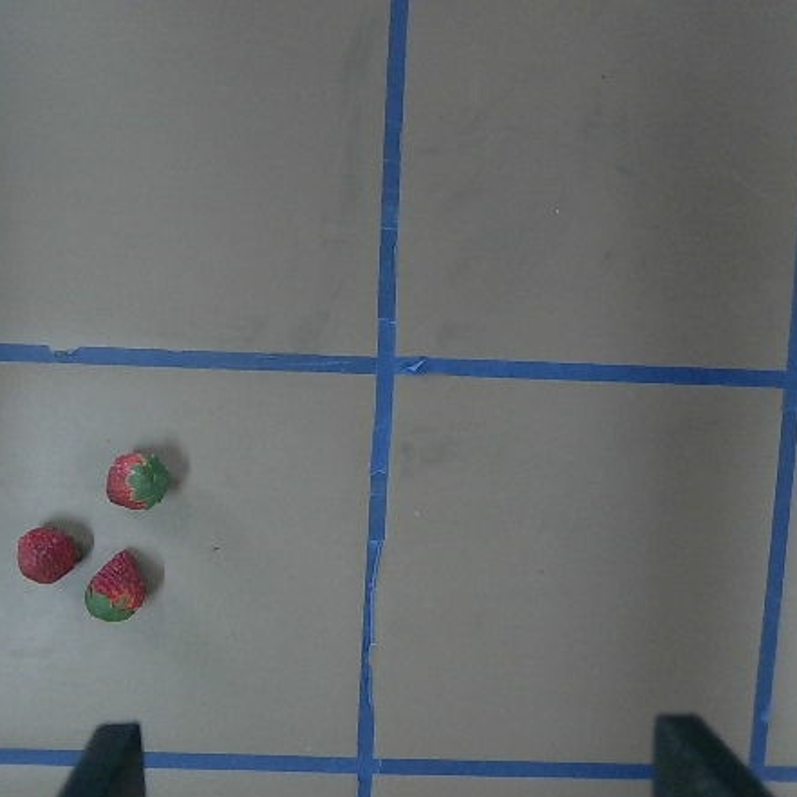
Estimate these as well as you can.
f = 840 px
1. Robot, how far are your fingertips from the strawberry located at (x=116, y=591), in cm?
31.9 cm
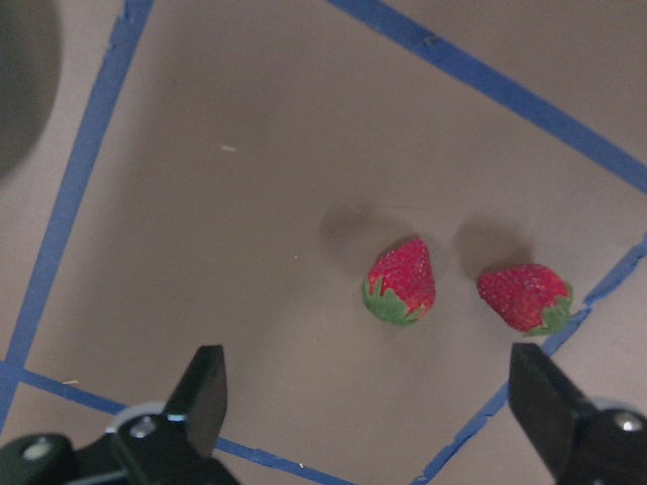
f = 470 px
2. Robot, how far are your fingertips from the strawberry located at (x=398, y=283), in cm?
4.4 cm
